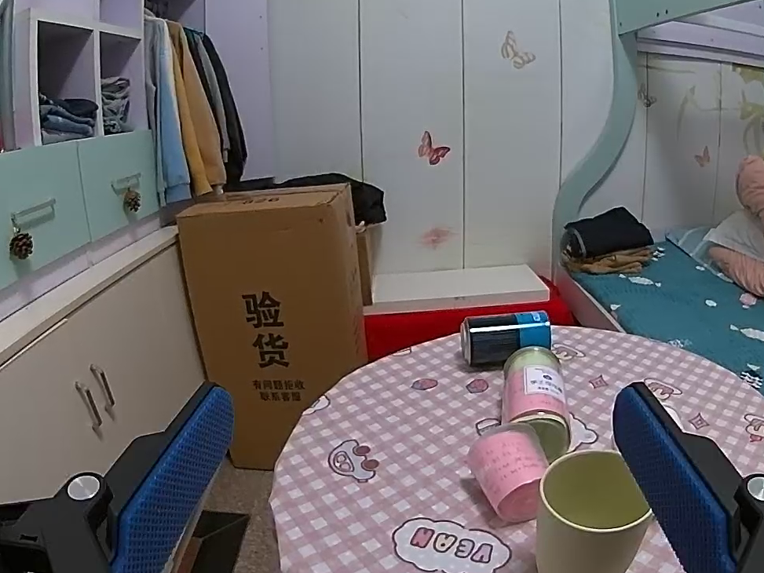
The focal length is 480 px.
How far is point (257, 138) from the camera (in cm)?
171.4
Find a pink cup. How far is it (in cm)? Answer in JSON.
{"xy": [507, 462], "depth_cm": 36.7}
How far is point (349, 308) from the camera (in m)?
1.263
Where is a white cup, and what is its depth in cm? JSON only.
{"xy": [594, 515], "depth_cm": 30.0}
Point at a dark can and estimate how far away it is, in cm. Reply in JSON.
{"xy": [490, 338], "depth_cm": 59.9}
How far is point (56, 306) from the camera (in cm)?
68.9
